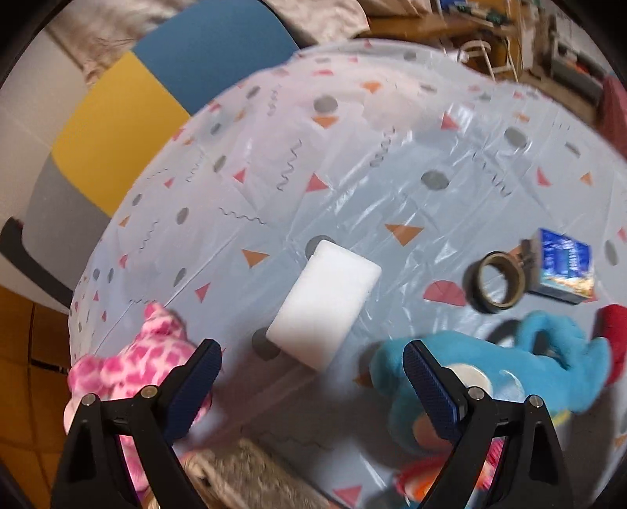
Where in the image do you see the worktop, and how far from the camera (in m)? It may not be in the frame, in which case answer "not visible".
(392, 165), 0.214m
